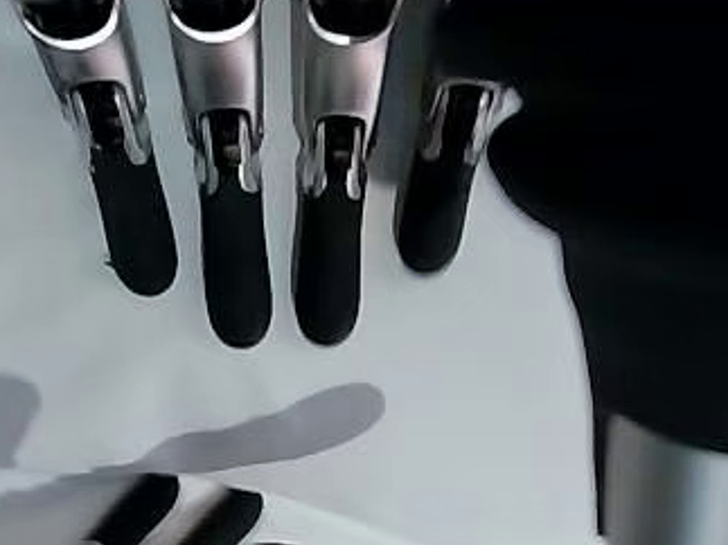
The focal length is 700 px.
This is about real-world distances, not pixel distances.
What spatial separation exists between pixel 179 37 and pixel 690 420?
0.094 metres

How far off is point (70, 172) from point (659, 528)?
131 mm

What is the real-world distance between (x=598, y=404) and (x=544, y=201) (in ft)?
0.079

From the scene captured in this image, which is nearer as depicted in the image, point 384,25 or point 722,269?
point 722,269

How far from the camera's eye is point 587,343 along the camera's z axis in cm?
7.4

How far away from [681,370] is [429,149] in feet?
0.299

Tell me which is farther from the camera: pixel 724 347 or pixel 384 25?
pixel 384 25

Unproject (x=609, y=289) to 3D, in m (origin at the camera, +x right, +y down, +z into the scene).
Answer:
(0.021, 0.002, 0.067)

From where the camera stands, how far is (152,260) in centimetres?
15.1

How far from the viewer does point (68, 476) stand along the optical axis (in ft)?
0.613

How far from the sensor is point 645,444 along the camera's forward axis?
2.91 inches

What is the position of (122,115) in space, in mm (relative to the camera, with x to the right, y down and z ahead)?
(-43, -28, 125)

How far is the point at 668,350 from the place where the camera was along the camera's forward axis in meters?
0.067

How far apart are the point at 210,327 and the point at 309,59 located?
0.078 m

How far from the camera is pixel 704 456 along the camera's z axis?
71 millimetres

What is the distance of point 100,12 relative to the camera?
10.9 cm

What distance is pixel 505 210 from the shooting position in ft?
0.572

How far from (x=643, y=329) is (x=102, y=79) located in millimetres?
93

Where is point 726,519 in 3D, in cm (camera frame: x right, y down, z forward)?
(3.5, 2.4, 7.4)

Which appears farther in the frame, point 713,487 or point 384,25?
point 384,25

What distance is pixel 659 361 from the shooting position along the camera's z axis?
0.067 metres
